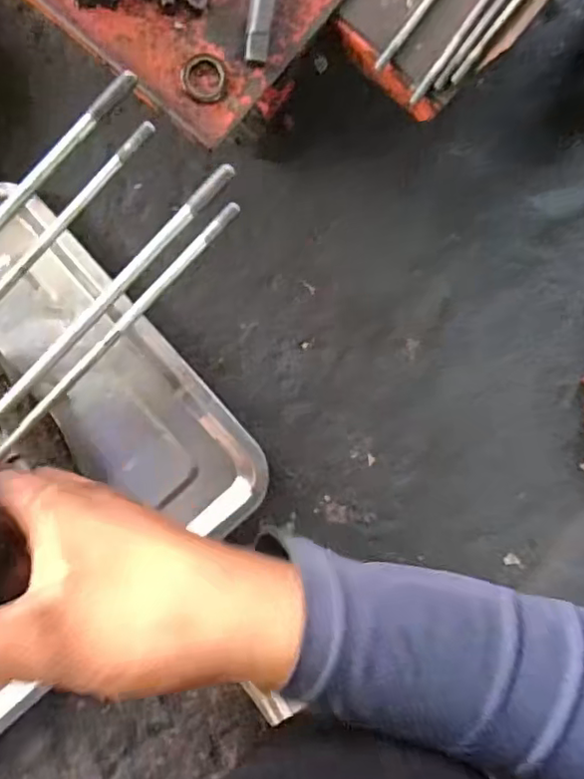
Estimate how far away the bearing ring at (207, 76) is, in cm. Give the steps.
Edges: (204, 54), (204, 104)
Actual size: about 2.9 cm
Size in the image = 104 - 54 = 50 px
Focal length: about 610 px
Depth = focal length * actual size / size in the image = 610 * 2.9 / 50 = 35.4 cm
